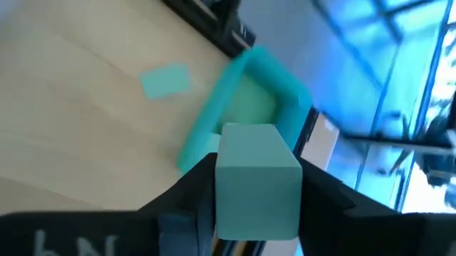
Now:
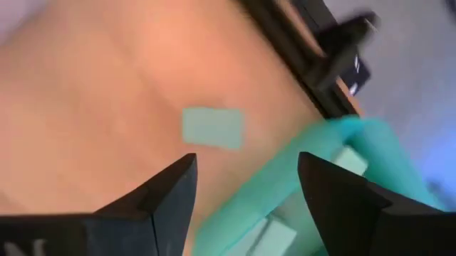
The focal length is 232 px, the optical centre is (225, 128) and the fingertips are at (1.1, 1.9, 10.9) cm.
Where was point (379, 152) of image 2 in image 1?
[266, 68]
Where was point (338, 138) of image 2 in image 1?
[240, 67]
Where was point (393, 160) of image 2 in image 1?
[274, 71]
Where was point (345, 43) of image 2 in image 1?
[229, 9]
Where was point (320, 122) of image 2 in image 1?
[229, 62]
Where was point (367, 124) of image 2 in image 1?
[257, 52]
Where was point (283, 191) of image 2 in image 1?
[219, 107]
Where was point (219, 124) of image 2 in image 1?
[168, 78]
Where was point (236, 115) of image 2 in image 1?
[179, 69]
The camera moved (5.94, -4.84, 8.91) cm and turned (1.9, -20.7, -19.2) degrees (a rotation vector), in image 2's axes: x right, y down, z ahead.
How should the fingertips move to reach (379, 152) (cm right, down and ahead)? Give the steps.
Same point in image 1: (266, 68)
Lens distortion: small
With the camera's turn undone = (266, 68) rotated by (-1.9, 20.7, 19.2) degrees = (381, 102)
Parallax in y = 102 - 152 = -50 px
Pixels from centre = 102 - 128 = -26 px
Depth = (focal length · move down - pixels from centre · move ahead) / parallax = (232 · (-4.84) - (-26) · 8.91) / (-50) = (-1122.88 - (-231.66)) / (-50) = -891.22 / (-50) = 17.8 cm
Right of the camera ≈ 12.0 cm
Down from the camera ≈ 1.9 cm
From the fingertips = (right, down, depth) - fingertips = (12.0, 1.9, 17.8) - (1.1, 1.9, 10.9) = (10.9, 0.0, 6.9) cm
Between the fingers? no
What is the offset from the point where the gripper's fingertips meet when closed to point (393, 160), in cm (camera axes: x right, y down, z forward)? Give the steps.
Same point in image 1: (274, 71)
Lens distortion: small
With the camera's turn undone = (274, 71) rotated by (-1.9, 20.7, 19.2) degrees = (390, 108)
Parallax in y = 108 - 160 = -52 px
Pixels from centre = 108 - 128 = -20 px
Depth = (focal length · move down - pixels from centre · move ahead) / parallax = (232 · (-4.84) - (-20) · 8.91) / (-52) = (-1122.88 - (-178.2)) / (-52) = -944.68 / (-52) = 18.2 cm
Right of the camera ≈ 13.4 cm
Down from the camera ≈ 2.5 cm
From the fingertips = (right, down, depth) - fingertips = (13.4, 2.5, 18.2) - (1.1, 1.9, 10.9) = (12.3, 0.6, 7.3) cm
Between the fingers? no
